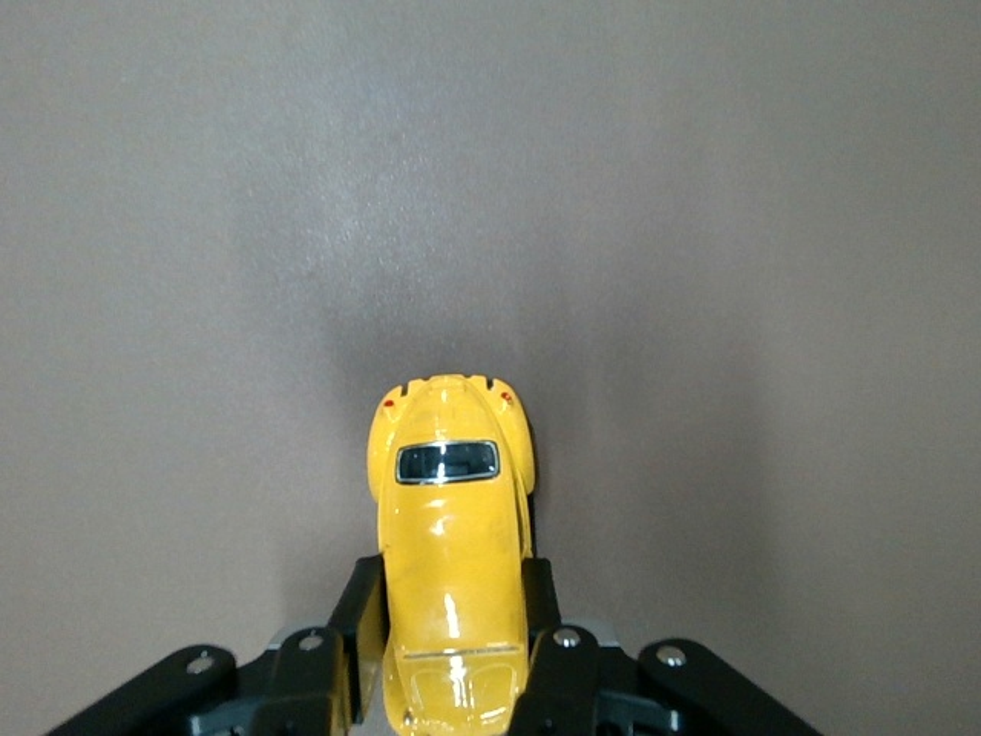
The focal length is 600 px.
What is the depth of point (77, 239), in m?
0.174
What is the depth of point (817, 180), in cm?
18.1
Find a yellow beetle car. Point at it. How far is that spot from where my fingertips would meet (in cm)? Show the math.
Where the fingertips would meet: at (454, 586), depth ≈ 16.4 cm
Yellow beetle car: at (451, 460), depth ≈ 15.1 cm
Forward = object depth - fingertip depth = 15.1 - 16.4 = -1.3 cm
Right of the fingertips ≈ 0.0 cm
Down from the fingertips ≈ -3.7 cm
Distance = sqrt(forward^2 + right^2 + down^2) = sqrt((-1.3)^2 + 0.0^2 + (-3.7)^2) = 3.9 cm
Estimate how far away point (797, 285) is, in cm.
18.3
